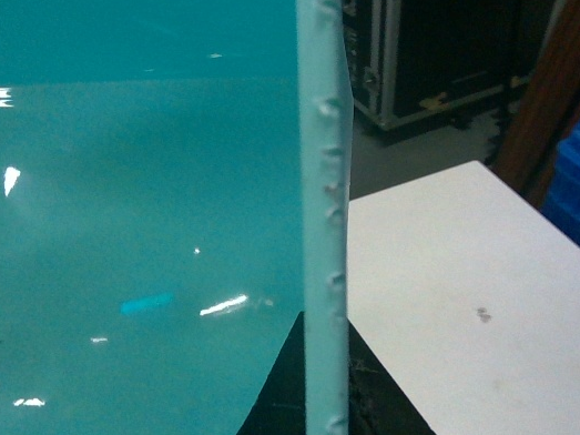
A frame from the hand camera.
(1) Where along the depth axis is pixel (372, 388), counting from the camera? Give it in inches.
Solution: 3.0 inches.
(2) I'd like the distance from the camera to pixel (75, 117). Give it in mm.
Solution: Close to 162 millimetres.
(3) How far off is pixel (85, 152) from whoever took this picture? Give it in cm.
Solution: Its depth is about 16.3 centimetres.
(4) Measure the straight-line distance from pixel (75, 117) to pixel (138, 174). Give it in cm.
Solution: approx 3.1 centimetres
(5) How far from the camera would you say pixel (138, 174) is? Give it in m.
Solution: Around 0.164 metres.
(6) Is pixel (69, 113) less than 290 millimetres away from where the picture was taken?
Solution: yes
